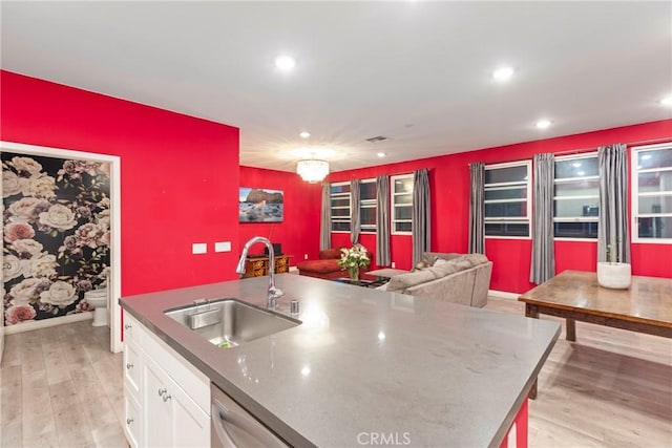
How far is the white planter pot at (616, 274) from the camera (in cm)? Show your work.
Edge pixels: (596, 275), (631, 275)
Physical span ≈ 31.0 cm
Apparent span = 631 - 596 = 35 px
Focal length ≈ 320 px
Depth = focal length × physical span / apparent span = 320 × 31.0 / 35 = 283.4 cm
